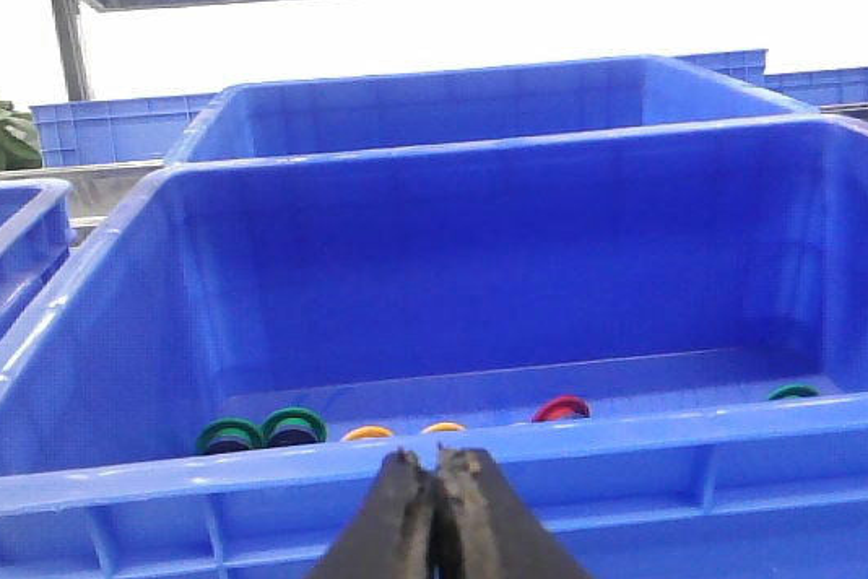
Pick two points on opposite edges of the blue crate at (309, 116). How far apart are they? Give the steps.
Real size: about 42.5 cm
Edges: (191, 125), (747, 84)
Size in the image = sqrt((747 - 191)^2 + (125 - 84)^2) = 558 px
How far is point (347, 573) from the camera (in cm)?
8.2
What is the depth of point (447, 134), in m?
0.808
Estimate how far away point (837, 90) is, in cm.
192.6
